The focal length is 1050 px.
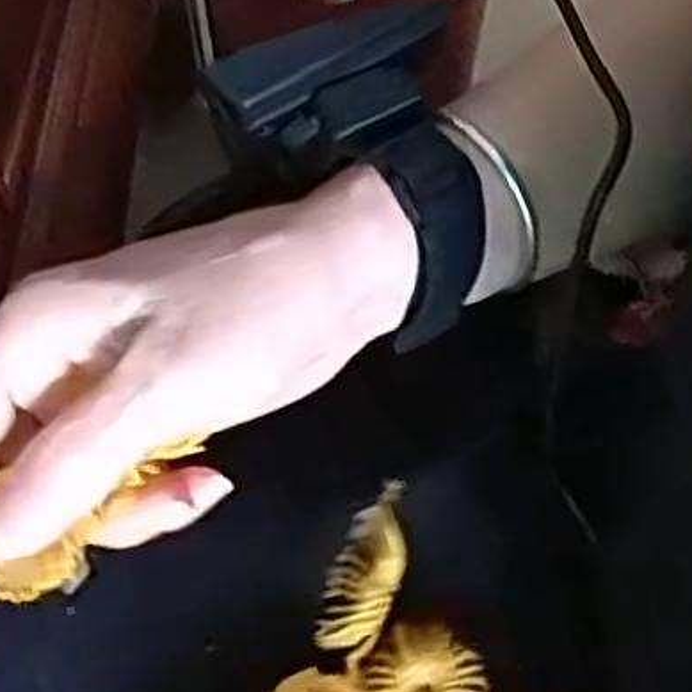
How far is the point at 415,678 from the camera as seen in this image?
0.300m

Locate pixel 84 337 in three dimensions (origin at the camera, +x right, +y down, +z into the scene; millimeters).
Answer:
(-64, -3, 256)

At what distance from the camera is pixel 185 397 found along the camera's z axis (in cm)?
24.6

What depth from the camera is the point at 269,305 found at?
0.254m

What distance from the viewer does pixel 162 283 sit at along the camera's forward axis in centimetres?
25.0

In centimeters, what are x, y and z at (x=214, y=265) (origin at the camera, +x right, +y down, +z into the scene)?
(-3.2, -2.0, 25.2)

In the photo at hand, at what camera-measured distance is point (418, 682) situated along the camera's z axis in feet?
0.983

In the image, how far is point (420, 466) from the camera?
33.1 centimetres

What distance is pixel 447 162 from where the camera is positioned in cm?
28.7

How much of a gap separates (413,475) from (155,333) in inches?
4.59

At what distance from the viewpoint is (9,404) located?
26.0 centimetres

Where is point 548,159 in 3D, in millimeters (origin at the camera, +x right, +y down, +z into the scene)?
(60, -56, 314)

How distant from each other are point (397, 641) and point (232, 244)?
0.406ft

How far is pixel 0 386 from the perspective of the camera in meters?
0.258
